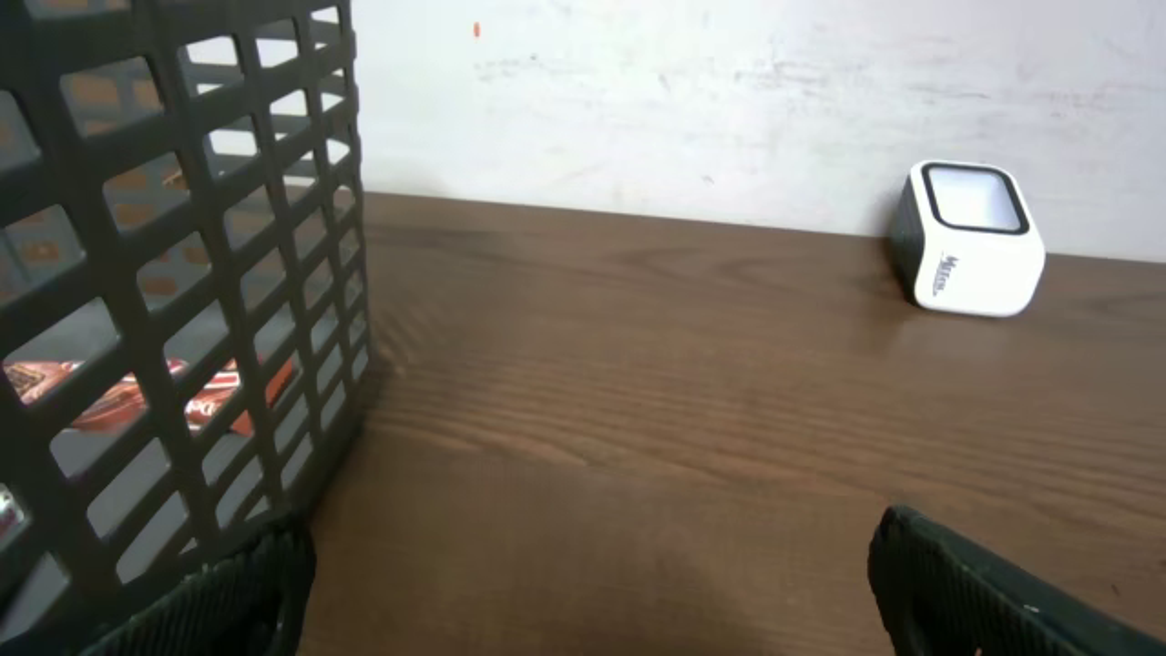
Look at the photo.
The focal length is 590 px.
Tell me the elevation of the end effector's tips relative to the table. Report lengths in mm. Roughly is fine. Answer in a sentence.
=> The tips are 162 mm up.
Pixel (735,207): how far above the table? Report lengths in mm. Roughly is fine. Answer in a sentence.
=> Its height is 15 mm.
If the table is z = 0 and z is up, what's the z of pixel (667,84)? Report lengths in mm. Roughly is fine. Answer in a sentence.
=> It's 125 mm up.
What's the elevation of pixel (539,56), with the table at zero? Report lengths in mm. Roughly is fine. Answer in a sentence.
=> It's 140 mm up.
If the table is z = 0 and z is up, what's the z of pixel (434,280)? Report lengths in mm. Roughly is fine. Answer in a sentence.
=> It's 0 mm up.
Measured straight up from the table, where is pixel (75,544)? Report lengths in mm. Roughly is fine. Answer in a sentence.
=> Its height is 121 mm.
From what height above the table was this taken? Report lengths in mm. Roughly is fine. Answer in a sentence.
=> The camera is at 244 mm.
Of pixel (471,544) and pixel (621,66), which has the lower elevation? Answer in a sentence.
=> It's pixel (471,544).
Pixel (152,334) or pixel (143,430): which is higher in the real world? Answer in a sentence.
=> It's pixel (152,334).
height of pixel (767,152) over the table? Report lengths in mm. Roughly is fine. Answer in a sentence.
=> Its height is 72 mm.
